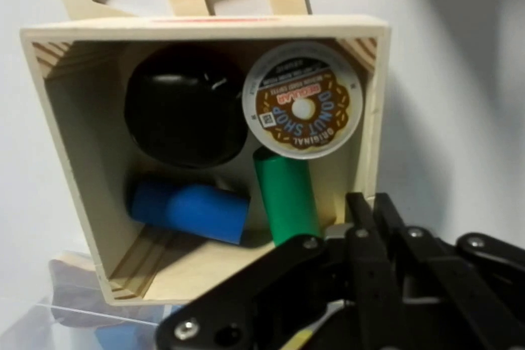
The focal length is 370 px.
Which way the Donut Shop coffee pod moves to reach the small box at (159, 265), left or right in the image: left.
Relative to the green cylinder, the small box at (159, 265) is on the left in the image.
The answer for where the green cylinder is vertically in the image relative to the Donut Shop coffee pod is down.
